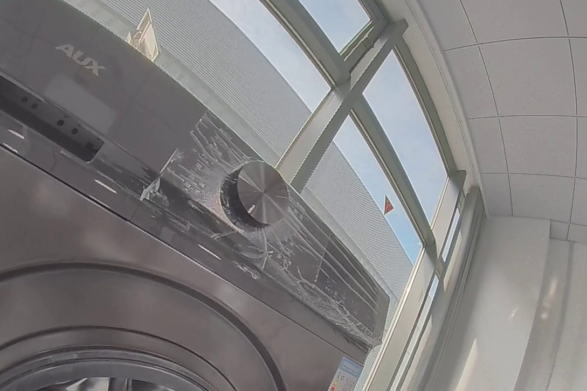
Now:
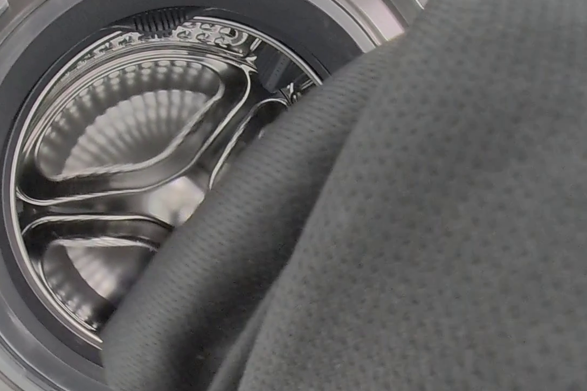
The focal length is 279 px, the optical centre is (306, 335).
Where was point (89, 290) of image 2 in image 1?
out of view
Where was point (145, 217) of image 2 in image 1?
out of view
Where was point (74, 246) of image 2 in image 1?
out of view
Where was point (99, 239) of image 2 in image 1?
out of view
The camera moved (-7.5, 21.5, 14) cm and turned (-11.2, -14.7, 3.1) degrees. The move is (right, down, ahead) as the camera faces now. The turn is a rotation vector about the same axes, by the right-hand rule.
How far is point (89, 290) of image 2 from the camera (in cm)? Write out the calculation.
Match in image 1: out of view, so can't triangulate
Estimated depth ≈ 35.0 cm
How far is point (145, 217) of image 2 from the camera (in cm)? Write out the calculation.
Match in image 1: out of view, so can't triangulate
Estimated depth ≈ 34.2 cm
